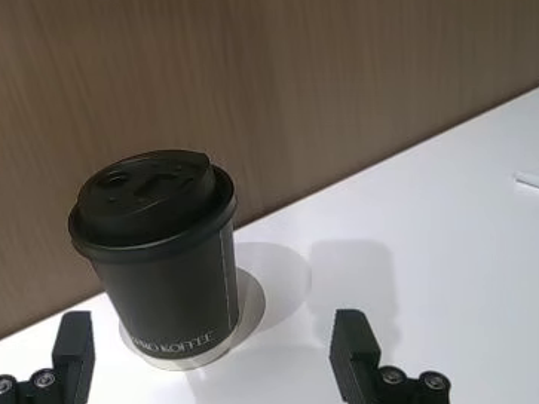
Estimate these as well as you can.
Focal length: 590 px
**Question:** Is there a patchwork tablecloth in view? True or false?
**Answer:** false

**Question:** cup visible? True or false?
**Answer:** true

